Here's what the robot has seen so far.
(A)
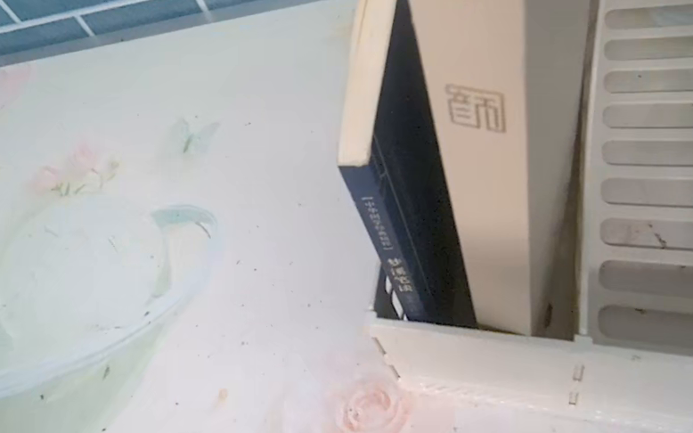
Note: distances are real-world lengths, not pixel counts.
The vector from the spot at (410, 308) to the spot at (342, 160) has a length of 9.4 centimetres.
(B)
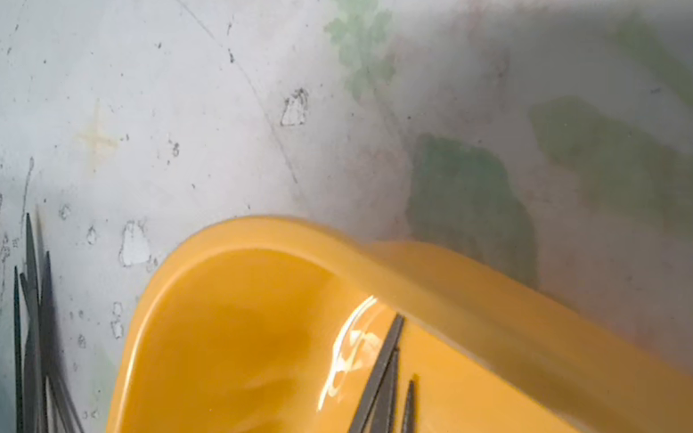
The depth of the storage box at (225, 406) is 16.7 centimetres.
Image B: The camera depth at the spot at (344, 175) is 18.0 centimetres.
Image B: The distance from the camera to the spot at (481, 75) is 15.4 centimetres.
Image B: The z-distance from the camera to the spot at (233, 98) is 20.4 centimetres.
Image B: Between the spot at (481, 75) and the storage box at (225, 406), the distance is 10.8 centimetres.
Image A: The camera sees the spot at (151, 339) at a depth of 37.7 centimetres.
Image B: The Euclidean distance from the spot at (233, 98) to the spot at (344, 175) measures 5.3 centimetres.
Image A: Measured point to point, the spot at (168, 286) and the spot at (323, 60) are 19.9 centimetres apart.
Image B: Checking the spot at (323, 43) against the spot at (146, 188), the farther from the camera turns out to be the spot at (146, 188).
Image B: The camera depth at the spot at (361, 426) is 17.3 centimetres.
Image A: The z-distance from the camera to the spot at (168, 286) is 39.4 centimetres.
